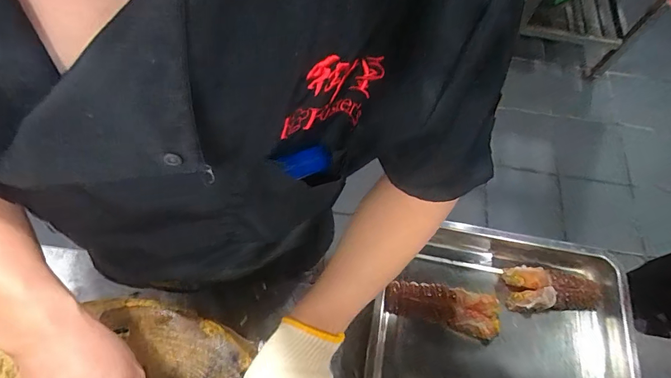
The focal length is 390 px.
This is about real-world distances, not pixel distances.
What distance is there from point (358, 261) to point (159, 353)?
0.254 metres

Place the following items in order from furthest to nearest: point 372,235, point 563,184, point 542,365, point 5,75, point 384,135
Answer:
point 563,184, point 542,365, point 372,235, point 384,135, point 5,75

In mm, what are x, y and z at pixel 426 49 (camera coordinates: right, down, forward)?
(55, -84, 236)

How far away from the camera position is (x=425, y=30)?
230mm

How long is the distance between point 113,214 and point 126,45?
0.152m

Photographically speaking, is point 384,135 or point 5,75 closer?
point 5,75

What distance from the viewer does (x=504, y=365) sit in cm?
60.3

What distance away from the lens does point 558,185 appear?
148.3cm

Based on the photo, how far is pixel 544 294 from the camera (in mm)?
586

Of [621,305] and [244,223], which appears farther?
[621,305]

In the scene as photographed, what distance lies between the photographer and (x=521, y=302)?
588 millimetres

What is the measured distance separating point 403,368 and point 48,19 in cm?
57.3

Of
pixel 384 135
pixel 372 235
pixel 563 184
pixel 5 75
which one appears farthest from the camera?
pixel 563 184

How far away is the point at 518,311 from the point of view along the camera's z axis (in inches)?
24.13

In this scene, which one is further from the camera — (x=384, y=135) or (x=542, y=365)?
(x=542, y=365)

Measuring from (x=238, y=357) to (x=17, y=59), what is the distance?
35.9 centimetres

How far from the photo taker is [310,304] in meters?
0.410

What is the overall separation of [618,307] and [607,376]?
0.101 meters

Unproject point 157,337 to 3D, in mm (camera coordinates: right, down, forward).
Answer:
(-203, 170, 450)

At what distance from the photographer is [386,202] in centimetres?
39.3

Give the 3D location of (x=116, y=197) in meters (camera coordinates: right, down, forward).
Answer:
(-0.155, 0.006, 0.278)

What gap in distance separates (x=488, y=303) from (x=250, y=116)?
48.5cm

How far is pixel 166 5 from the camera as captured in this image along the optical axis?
0.186m
